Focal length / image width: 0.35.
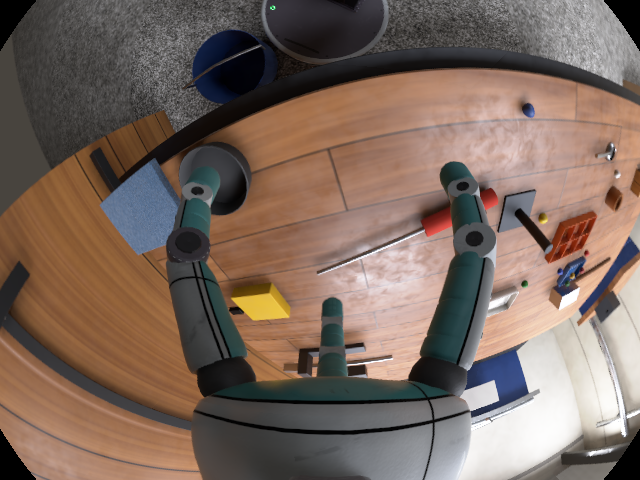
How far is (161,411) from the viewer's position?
605 mm

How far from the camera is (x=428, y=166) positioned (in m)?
0.329

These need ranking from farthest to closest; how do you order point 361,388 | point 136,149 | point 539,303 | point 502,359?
point 502,359 → point 136,149 → point 539,303 → point 361,388

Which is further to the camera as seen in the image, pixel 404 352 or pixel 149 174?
pixel 404 352

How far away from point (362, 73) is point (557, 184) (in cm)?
51.7

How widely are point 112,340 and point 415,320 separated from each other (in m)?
1.132

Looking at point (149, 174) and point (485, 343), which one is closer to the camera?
point (149, 174)

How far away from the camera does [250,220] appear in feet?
1.366

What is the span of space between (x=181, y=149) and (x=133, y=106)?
4.257 ft

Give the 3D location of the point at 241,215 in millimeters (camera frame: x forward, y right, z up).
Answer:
(409, -150, 47)

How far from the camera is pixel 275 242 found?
452mm

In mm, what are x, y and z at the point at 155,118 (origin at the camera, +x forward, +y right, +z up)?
(915, -953, 704)

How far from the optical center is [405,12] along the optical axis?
2.088 ft

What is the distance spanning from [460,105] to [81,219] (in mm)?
1163

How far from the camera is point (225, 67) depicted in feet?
2.819

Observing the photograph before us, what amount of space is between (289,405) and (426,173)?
1.268 feet

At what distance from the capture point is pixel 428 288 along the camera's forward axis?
1.787 ft

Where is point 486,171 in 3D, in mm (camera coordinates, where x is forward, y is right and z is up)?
(321, 308, 127)

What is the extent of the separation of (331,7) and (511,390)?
13.360 feet

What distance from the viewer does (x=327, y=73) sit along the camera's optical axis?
0.290 meters

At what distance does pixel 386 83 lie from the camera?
0.820ft

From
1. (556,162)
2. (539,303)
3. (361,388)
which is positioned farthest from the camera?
(539,303)

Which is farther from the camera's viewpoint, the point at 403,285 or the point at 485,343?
the point at 485,343
